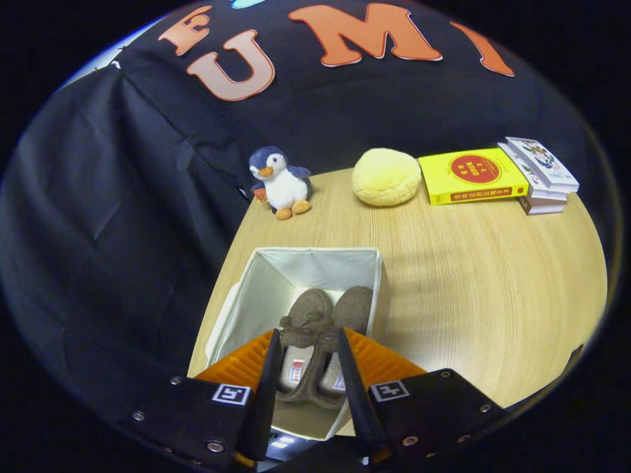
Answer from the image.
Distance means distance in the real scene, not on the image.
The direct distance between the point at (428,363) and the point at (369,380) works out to twenty-eight centimetres.
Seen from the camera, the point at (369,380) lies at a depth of eight centimetres.
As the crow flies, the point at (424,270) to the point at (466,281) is nine centimetres.
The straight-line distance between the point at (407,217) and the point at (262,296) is thirty-six centimetres.
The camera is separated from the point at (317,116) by sixty centimetres.
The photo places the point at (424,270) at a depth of thirty-seven centimetres.
